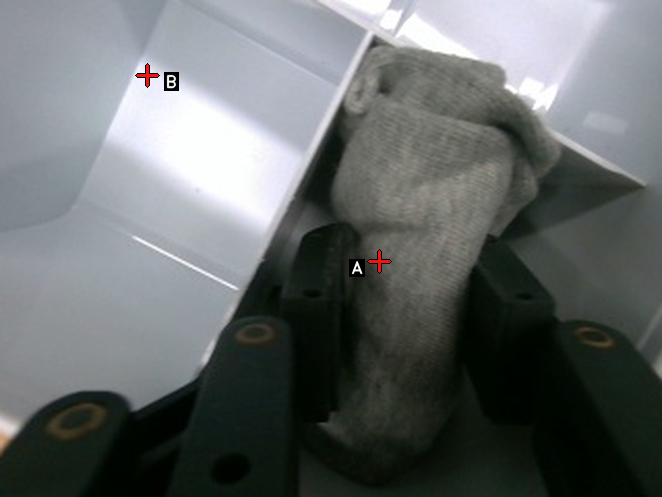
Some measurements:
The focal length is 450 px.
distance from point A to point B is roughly 0.10 m
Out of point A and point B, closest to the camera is point A.
